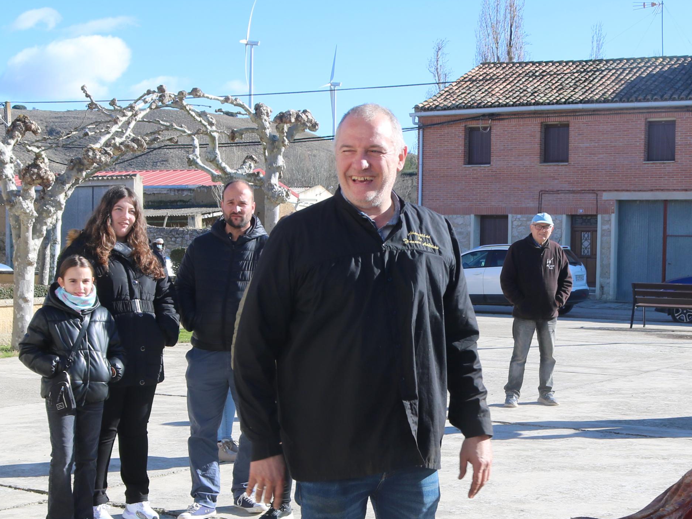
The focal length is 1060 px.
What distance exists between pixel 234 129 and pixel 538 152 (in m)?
10.7

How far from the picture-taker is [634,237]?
100 feet

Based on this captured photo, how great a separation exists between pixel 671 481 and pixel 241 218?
10.6 feet

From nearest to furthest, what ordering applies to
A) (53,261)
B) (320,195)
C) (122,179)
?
(53,261) < (320,195) < (122,179)

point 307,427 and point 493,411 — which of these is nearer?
point 307,427

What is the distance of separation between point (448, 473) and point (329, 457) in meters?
3.91

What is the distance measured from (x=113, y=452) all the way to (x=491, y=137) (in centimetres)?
2527

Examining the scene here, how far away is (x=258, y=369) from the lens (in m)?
3.16

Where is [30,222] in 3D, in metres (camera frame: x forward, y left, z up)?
(16.46, 4.81, 0.55)

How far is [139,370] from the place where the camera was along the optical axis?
5773mm

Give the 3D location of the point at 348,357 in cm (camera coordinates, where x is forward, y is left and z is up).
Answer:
(313, -1, -29)

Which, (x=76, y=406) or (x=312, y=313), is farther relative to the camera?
(x=76, y=406)

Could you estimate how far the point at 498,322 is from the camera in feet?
68.9

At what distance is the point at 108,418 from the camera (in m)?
5.76

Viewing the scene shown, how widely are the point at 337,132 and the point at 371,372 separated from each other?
0.74 meters

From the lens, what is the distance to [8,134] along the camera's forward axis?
59.5 feet

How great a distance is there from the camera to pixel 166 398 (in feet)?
34.1

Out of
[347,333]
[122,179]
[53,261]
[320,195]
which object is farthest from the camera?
[122,179]

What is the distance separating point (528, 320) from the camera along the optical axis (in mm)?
10178

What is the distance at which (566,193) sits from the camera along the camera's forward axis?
3081cm

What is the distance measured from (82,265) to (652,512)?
12.0 feet

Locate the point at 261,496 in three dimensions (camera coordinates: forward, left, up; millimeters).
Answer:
(3167, 256, -717)

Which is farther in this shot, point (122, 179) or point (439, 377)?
point (122, 179)
